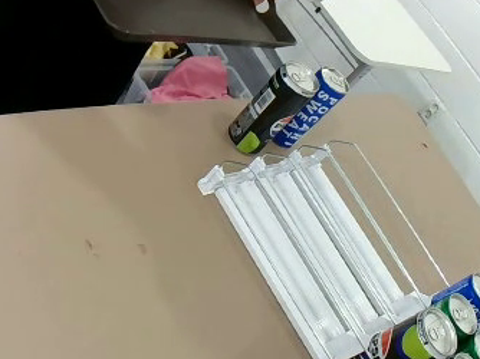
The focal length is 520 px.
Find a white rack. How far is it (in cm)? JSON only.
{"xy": [342, 295], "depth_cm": 66.1}
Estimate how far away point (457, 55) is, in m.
1.999
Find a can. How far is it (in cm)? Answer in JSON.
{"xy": [334, 84], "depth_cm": 69.3}
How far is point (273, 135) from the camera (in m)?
0.689
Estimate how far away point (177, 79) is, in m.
1.828
